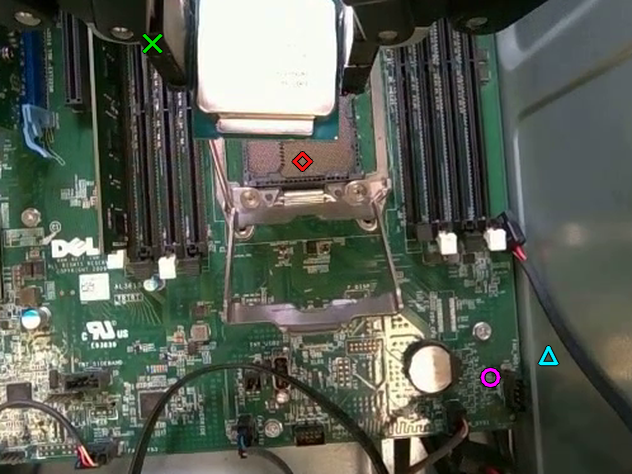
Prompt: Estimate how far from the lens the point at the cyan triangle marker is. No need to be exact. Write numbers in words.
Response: twenty centimetres

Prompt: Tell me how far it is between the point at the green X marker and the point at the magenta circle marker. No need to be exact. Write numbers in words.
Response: nineteen centimetres

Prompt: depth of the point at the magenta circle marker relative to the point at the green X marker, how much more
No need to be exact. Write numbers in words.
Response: eleven centimetres

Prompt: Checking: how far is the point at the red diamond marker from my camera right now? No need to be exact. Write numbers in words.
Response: twenty-two centimetres

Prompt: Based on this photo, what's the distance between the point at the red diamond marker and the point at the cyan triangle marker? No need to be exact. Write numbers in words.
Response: thirteen centimetres

